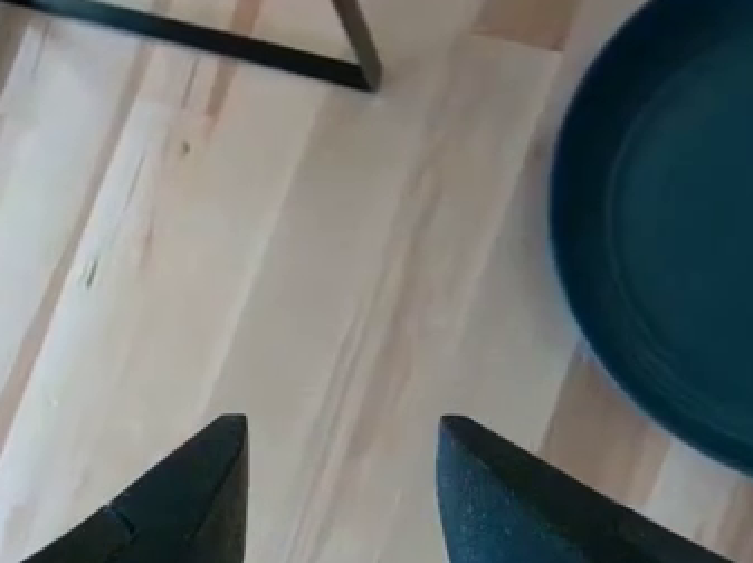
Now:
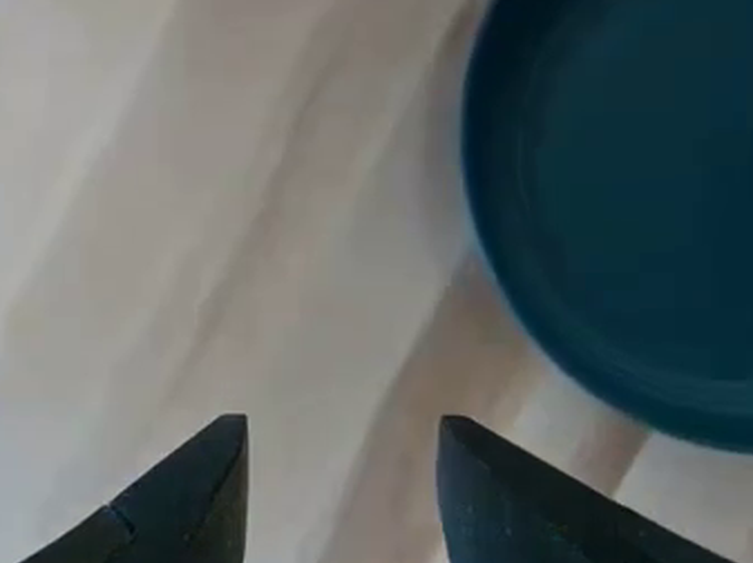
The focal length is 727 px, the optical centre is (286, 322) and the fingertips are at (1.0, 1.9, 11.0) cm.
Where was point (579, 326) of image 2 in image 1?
[694, 400]
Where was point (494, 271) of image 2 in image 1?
[598, 355]
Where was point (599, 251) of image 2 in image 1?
[702, 325]
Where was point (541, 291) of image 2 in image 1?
[652, 372]
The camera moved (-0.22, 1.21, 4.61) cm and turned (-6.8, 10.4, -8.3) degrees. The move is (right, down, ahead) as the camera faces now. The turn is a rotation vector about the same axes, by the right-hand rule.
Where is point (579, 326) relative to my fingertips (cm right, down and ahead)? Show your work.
Match in image 1: (694, 400)
Lens distortion: small
Without the rotation = (694, 400) rotated by (6.8, -10.4, 8.3) degrees = (525, 355)
Parallax in x = 525 − 579 = -54 px
Pixels from centre = 525 − 286 = 239 px
Depth = (focal length × move right − pixels from centre × move ahead) / parallax = (727 × (-0.22) − 239 × 4.61) / (-54) = (-159.94 − 1101.79) / (-54) = -1261.73 / (-54) = 23.4 cm
Right of the camera = (x − centre x) × depth / focal length = (579 − 286) × 23.4 / 727 = 9.4 cm
Down from the camera = (y − centre y) × depth / focal length = (326 − 322) × 23.4 / 727 = 0.1 cm
From the fingertips = (right, down, depth) − fingertips = (9.4, 0.1, 23.4) − (1.0, 1.9, 11.0) = (8.4, -1.8, 12.4) cm
Between the fingers? no
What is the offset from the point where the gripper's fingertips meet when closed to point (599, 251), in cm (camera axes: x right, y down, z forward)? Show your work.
Match in image 1: (702, 325)
Lens distortion: small
Without the rotation = (702, 325) rotated by (6.8, -10.4, 8.3) degrees = (544, 288)
Parallax in x = 544 − 599 = -55 px
Pixels from centre = 544 − 286 = 258 px
Depth = (focal length × move right − pixels from centre × move ahead) / parallax = (727 × (-0.22) − 258 × 4.61) / (-55) = (-159.94 − 1189.38) / (-55) = -1349.32 / (-55) = 24.5 cm
Right of the camera = (x − centre x) × depth / focal length = (599 − 286) × 24.5 / 727 = 10.5 cm
Down from the camera = (y − centre y) × depth / focal length = (251 − 322) × 24.5 / 727 = -2.4 cm
From the fingertips = (right, down, depth) − fingertips = (10.5, -2.4, 24.5) − (1.0, 1.9, 11.0) = (9.5, -4.3, 13.5) cm
Between the fingers? no
